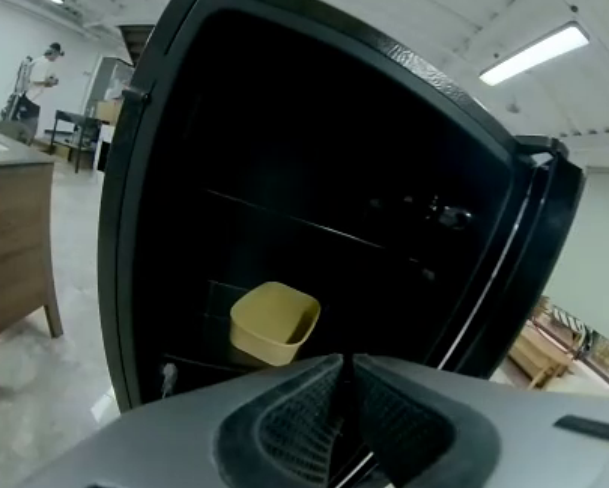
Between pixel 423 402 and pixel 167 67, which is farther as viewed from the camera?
pixel 167 67

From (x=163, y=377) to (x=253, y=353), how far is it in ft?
0.431

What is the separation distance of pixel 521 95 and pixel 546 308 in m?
2.605

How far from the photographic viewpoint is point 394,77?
0.458 ft

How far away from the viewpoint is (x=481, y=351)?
18.3cm

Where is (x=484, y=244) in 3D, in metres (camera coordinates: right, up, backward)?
(0.194, 0.000, -0.199)

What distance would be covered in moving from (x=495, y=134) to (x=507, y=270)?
0.137m

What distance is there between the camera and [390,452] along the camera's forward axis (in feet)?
0.213

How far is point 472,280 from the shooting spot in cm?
20.5

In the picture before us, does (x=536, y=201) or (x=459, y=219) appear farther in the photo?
(x=459, y=219)

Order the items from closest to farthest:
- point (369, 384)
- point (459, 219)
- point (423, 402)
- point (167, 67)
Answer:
point (423, 402)
point (369, 384)
point (167, 67)
point (459, 219)

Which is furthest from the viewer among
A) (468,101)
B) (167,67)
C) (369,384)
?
(468,101)

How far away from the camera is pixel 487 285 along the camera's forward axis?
0.189 m

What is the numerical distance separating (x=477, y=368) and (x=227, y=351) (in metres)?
0.319

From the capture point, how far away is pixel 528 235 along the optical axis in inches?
6.29

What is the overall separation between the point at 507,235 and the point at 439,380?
208mm

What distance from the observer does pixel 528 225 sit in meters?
0.161

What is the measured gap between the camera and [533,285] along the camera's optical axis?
0.155 metres

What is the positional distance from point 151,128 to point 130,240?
80mm

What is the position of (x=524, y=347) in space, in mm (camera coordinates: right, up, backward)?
(1854, -908, -1300)

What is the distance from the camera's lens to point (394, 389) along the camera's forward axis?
0.068 m

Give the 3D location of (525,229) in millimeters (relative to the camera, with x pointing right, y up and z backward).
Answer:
(219, 16, -163)

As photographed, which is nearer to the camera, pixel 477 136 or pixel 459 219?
pixel 477 136
